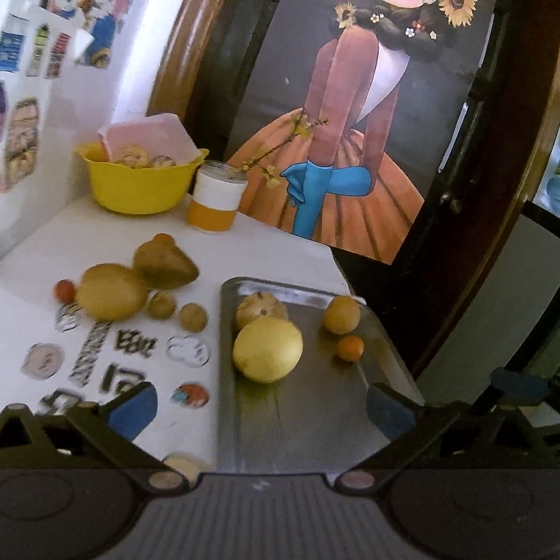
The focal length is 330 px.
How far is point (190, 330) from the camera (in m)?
0.312
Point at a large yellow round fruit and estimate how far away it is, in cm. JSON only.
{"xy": [267, 349], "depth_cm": 26.7}
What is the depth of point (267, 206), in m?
0.873
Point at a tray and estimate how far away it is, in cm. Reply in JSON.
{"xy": [306, 423], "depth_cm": 26.2}
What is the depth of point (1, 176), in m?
0.238
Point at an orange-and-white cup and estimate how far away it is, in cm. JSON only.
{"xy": [220, 186], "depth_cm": 47.7}
